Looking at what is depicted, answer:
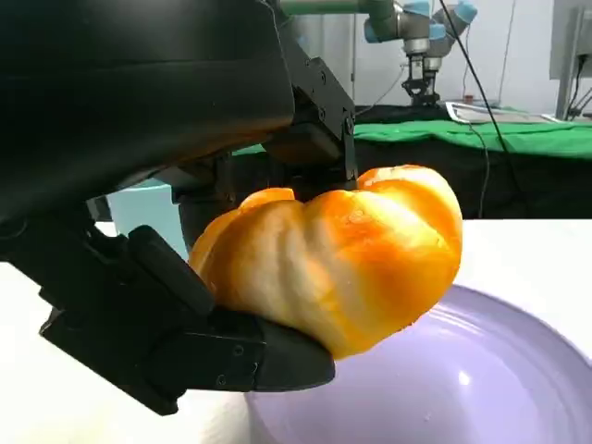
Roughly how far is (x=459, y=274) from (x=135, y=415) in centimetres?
30.5

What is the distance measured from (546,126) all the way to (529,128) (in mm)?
34

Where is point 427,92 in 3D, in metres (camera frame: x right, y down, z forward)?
(0.431, -0.445, 1.232)

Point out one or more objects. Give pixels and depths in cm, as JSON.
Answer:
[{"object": "bread", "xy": [338, 264], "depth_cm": 10.8}, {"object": "plate", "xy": [462, 389], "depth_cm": 21.7}]

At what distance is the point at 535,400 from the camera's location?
0.669ft

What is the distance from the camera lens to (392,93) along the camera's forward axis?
75.51 inches

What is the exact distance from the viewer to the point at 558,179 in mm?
730

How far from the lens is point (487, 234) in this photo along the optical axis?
1.530ft

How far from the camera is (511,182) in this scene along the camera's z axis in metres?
0.74

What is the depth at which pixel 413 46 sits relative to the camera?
1.08 m

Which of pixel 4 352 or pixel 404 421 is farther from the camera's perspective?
pixel 4 352

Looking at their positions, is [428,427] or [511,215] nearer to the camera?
[428,427]

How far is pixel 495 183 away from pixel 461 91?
1.29m

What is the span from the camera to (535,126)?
2.551ft

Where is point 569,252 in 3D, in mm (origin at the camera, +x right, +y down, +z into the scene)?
(305, 33, 409)

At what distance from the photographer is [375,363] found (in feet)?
0.80

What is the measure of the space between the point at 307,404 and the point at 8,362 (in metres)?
0.22
